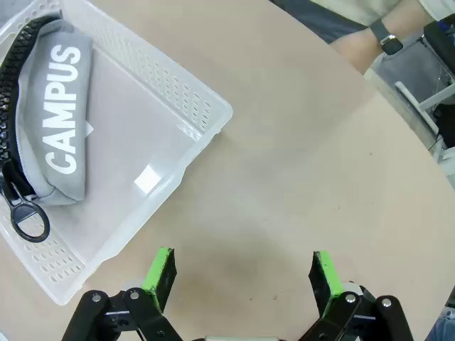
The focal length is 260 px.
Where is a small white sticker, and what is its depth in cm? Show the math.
Position in the image: (146, 180)
Endpoints: (139, 188), (154, 171)
Apparent span = sqrt((154 - 139)^2 + (188 - 171)^2) = 23 px
Real span: about 2.4 cm
Distance = focal length * real span / apparent span = 260 * 2.4 / 23 = 27.1 cm
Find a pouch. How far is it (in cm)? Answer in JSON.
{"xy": [62, 121], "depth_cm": 23.1}
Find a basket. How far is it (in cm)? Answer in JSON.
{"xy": [178, 79], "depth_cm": 21.1}
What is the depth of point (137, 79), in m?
0.270
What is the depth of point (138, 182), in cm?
25.5
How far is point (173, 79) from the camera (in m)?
0.217
